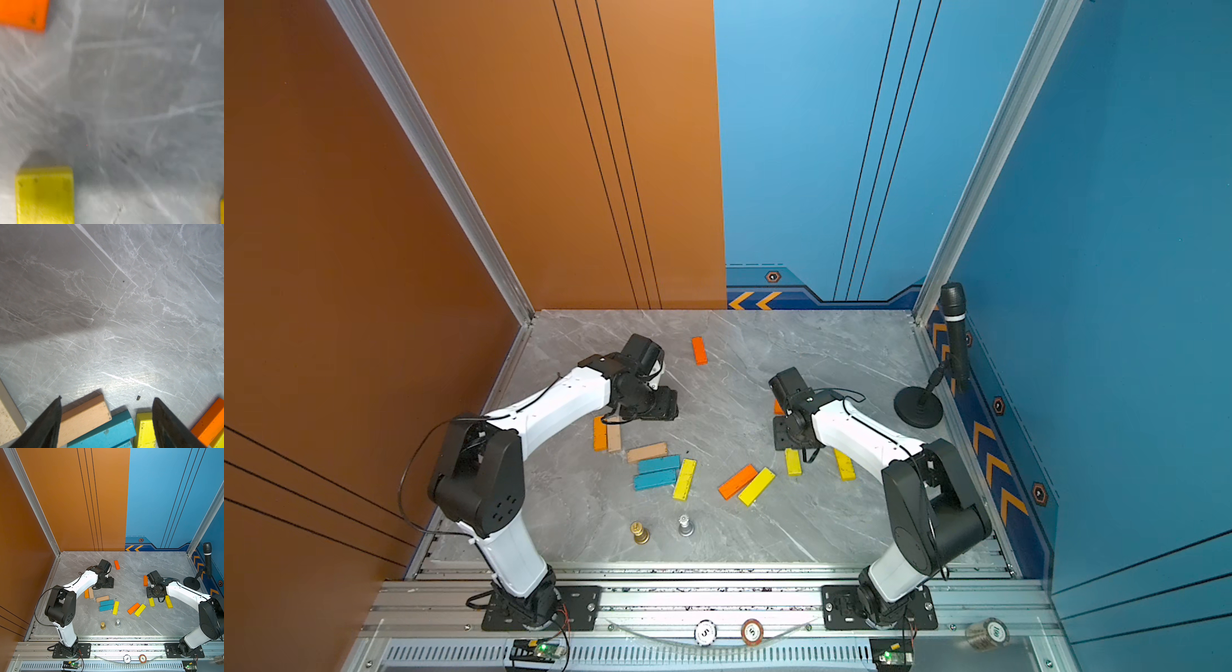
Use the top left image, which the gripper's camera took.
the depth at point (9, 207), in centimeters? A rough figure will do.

That's 13cm.

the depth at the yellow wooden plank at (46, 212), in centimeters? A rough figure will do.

That's 12cm.

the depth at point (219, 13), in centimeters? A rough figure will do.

That's 15cm.

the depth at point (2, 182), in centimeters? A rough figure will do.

That's 13cm.

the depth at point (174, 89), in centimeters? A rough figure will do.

That's 15cm.

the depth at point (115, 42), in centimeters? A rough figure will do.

That's 14cm.

